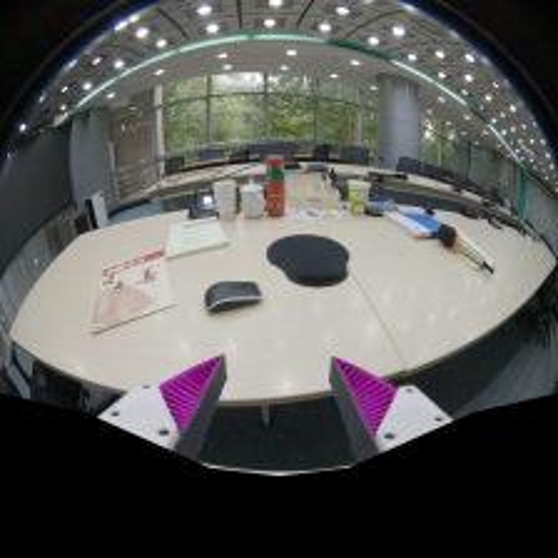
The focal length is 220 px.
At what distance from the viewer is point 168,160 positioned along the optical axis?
3.896 metres

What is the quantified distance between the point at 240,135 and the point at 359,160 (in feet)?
9.952

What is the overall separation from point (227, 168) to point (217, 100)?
3.336 metres

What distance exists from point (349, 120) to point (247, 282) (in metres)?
6.211

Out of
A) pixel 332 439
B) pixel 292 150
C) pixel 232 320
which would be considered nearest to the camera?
pixel 232 320

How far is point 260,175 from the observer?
5.742 ft

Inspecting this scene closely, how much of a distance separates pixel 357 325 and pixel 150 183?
18.661 feet

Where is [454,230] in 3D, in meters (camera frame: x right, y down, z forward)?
(0.616, -0.168, 0.562)

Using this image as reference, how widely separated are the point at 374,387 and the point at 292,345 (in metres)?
0.222

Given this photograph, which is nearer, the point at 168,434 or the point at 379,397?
the point at 168,434

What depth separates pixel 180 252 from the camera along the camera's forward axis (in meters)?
0.550

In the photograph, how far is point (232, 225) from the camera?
722 mm

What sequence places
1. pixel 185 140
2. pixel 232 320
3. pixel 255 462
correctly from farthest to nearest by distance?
1. pixel 185 140
2. pixel 255 462
3. pixel 232 320

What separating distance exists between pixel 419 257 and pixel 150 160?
18.515ft

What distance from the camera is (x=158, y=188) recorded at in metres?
1.677

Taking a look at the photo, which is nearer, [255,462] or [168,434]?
[168,434]

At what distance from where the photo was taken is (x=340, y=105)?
420.5 cm

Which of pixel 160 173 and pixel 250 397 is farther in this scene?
pixel 160 173

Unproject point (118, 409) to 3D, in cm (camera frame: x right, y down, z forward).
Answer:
(-7.4, 6.1, 6.3)

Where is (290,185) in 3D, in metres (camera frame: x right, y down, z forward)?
(0.046, -0.396, 0.872)

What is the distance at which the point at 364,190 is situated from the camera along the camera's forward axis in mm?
716

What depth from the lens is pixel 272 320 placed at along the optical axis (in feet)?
1.202

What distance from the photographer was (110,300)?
39.4 cm
